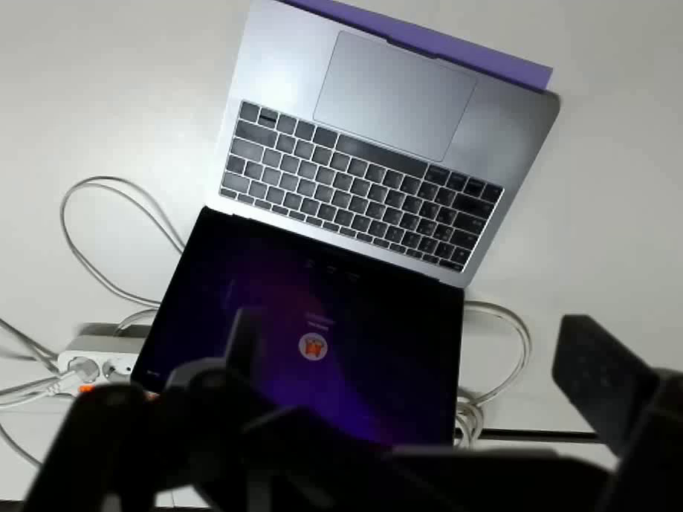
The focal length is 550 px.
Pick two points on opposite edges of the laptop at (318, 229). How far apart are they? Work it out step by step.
Actual size ≈ 29.5 cm
Opposite edges: (210, 194), (470, 278)
Apparent size = √((470 − 210)² + (278 − 194)²) = 273 px
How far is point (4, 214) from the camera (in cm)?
60.3
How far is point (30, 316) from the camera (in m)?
0.668
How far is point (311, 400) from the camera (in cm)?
50.3
